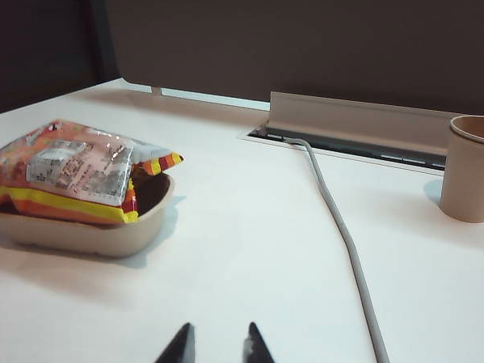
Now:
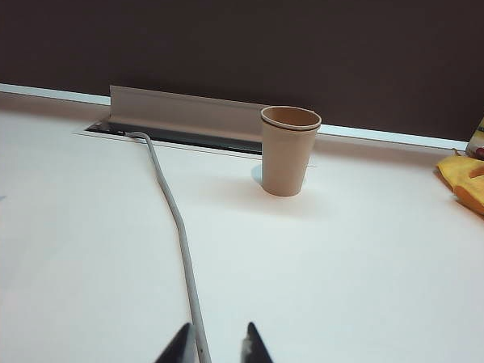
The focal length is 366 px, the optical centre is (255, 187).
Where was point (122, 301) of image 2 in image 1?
[296, 321]
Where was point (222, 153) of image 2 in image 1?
[390, 165]
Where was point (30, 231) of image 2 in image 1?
[207, 233]
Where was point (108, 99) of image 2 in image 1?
[268, 104]
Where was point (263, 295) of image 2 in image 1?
[457, 346]
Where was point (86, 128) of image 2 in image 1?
[248, 134]
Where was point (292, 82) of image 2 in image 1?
[478, 84]
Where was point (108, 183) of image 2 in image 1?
[272, 190]
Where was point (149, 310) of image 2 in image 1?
[324, 337]
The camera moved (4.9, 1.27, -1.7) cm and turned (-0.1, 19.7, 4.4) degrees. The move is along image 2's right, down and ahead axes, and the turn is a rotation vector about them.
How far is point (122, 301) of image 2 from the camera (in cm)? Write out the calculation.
Match in image 1: (296, 321)
Lens distortion: small
Corrected for the turn = (296, 321) rotated by (0.1, -19.7, -4.4) degrees = (179, 324)
Disparity in x = 179 - 122 = 57 px
Pixels from centre = 179 - 255 = -76 px
Depth = (focal length * move right - pixels from centre * move ahead) / disparity = (366 * 4.9 - (-76) * (-1.7)) / 57 = (1793.4 - 129.2) / 57 = 1664.2 / 57 = 29.2 cm
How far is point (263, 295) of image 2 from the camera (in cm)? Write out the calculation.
Match in image 1: (457, 346)
Lens distortion: small
Corrected for the turn = (457, 346) rotated by (0.1, -19.7, -4.4) degrees = (324, 317)
Disparity in x = 324 - 263 = 61 px
Pixels from centre = 324 - 255 = 69 px
Depth = (focal length * move right - pixels from centre * move ahead) / disparity = (366 * 4.9 - 69 * (-1.7)) / 61 = (1793.4 - (-117.3)) / 61 = 1910.7 / 61 = 31.3 cm
